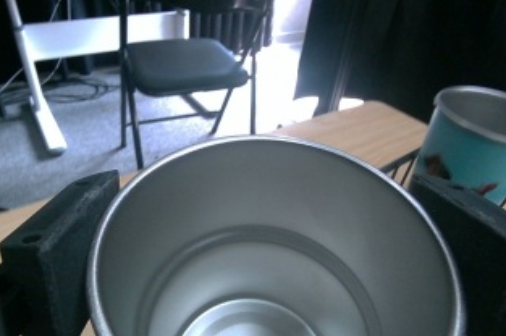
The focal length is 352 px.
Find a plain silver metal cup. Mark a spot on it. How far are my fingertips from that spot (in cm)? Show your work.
Where the fingertips would meet: at (259, 204), depth ≈ 11.4 cm
Plain silver metal cup: at (275, 262), depth ≈ 11.1 cm
Ahead = object depth - fingertip depth = 11.1 - 11.4 = -0.3 cm
Right of the fingertips ≈ 0.5 cm
Down from the fingertips ≈ 1.8 cm
Straight-line distance = sqrt(ahead^2 + right^2 + down^2) = sqrt((-0.3)^2 + 0.5^2 + 1.8^2) = 1.9 cm
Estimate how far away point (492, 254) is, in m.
0.07
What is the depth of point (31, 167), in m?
1.37
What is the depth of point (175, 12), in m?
1.78
